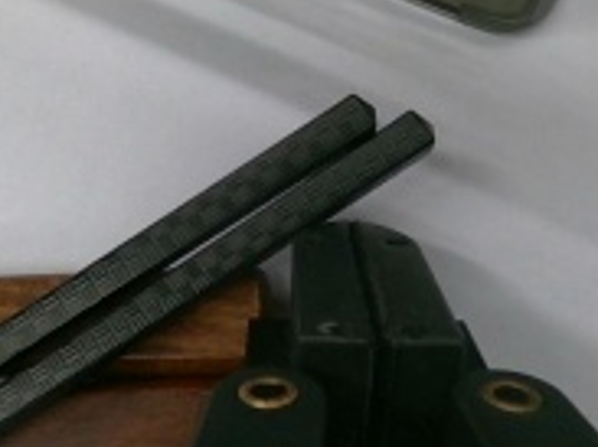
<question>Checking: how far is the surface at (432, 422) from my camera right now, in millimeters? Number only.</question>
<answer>73</answer>
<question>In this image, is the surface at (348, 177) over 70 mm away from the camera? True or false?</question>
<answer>true</answer>
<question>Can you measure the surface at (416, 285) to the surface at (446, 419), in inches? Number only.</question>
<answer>0.7</answer>
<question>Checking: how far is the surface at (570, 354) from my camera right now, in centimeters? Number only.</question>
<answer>10.9</answer>
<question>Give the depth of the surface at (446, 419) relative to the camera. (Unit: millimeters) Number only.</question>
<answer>71</answer>
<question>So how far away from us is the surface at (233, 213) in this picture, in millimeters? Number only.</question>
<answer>84</answer>
